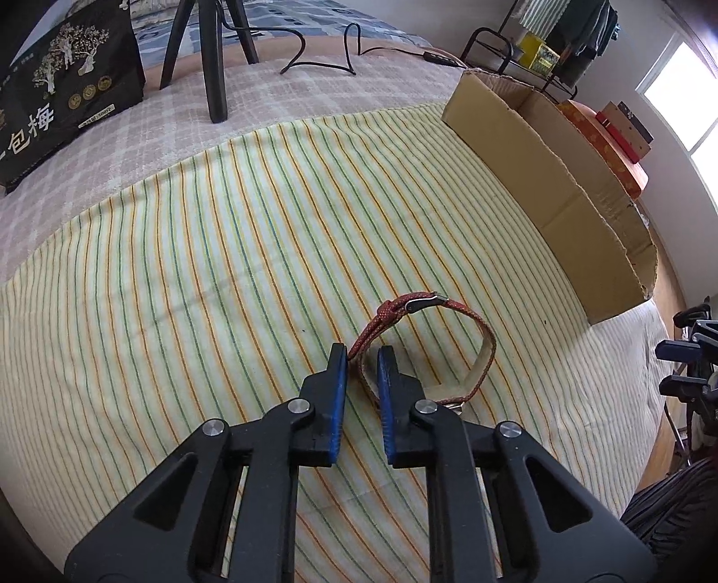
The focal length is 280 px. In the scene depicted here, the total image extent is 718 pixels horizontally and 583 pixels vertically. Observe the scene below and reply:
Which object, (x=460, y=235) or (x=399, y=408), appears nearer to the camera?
(x=399, y=408)

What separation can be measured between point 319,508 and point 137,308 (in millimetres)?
130

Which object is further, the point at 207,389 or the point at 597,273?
the point at 597,273

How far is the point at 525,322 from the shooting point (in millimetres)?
157

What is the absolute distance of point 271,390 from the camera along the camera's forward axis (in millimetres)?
110

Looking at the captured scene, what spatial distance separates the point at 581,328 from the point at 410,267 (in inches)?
6.39

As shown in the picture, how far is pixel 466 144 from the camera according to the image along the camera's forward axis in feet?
0.747

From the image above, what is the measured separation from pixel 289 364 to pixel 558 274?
0.210m

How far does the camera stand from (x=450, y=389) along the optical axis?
5.03 inches

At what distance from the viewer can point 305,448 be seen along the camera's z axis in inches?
2.46

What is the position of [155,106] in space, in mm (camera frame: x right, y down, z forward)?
(-201, -173, 172)

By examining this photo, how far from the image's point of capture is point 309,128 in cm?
17.8

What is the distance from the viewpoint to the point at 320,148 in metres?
0.175

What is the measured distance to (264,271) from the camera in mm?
131

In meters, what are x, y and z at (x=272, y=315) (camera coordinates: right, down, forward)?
(-0.041, 0.015, 0.124)

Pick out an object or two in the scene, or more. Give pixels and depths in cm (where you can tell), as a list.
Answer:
- cable [323,65]
- black tripod [211,54]
- striped cloth [225,269]: 12.7 cm
- black snack bag [59,85]
- red-strapped watch [431,341]: 13.7 cm

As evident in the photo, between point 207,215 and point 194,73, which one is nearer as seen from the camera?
point 207,215

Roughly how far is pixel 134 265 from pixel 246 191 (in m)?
0.079
